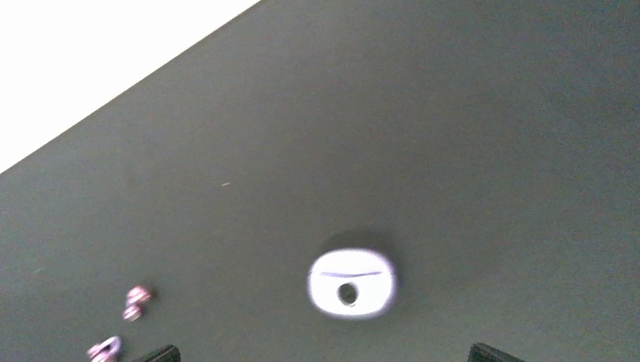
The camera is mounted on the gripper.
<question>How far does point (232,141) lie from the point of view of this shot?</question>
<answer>Looks like 0.340 m.</answer>
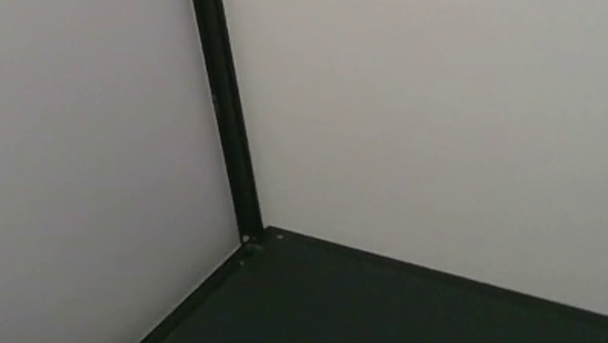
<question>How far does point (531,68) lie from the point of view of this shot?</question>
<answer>Looks like 0.723 m.</answer>
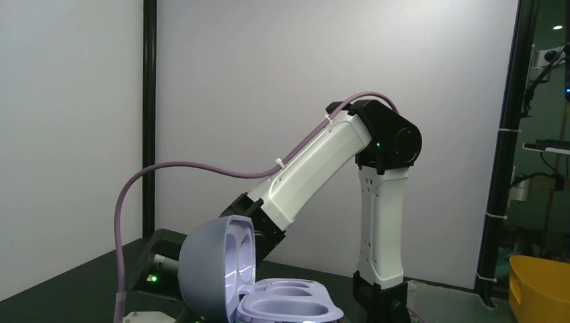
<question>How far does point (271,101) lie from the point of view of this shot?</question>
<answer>Looks like 0.860 m.</answer>
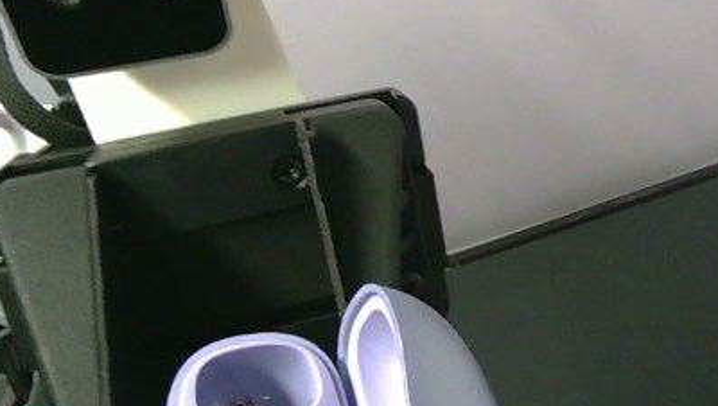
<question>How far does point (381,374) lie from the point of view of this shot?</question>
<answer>Looks like 0.118 m.</answer>
